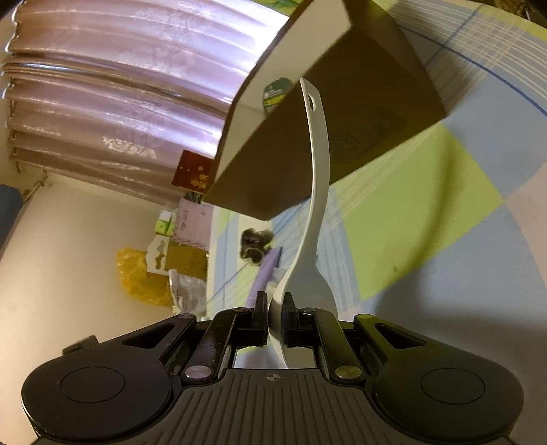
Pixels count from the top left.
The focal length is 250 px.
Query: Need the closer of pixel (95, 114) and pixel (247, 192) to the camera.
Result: pixel (247, 192)
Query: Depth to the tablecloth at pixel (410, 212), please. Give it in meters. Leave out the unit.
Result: 0.183
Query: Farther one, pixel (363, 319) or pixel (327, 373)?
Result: pixel (363, 319)
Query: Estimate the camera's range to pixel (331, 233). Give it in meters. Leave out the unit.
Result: 0.271
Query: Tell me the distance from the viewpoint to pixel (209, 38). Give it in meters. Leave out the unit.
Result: 1.050
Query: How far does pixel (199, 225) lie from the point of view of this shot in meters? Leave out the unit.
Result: 1.435
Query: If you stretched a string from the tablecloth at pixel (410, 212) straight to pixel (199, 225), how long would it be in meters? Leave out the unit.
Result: 1.361
